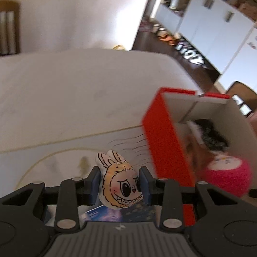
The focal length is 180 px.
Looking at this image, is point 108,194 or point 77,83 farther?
point 77,83

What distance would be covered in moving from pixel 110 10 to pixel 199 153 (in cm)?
109.3

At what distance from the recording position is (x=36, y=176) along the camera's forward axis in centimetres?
26.1

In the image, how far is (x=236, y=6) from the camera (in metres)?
1.520

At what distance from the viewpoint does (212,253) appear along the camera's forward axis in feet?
0.139

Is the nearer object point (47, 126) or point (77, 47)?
point (47, 126)

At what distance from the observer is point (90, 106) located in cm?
37.2

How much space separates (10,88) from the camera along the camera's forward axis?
33.9cm

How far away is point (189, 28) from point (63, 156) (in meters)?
2.448

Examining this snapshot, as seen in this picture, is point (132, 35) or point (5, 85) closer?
point (5, 85)

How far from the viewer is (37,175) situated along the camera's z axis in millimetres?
263

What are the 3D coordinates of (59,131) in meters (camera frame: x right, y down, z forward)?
(-0.128, 0.005, 0.321)

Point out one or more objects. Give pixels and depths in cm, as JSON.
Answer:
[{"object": "small stuffed charm", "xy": [119, 184], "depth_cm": 13.1}, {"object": "cardboard box", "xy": [166, 145], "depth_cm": 28.0}, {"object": "pale table", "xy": [25, 102], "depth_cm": 33.3}]

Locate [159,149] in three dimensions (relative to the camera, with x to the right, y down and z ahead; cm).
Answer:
(5.3, 3.5, 30.6)

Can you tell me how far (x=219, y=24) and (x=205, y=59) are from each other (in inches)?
20.59

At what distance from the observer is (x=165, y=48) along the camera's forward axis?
87.50 inches

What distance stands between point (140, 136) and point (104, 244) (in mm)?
319

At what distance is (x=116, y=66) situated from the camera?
0.476 metres
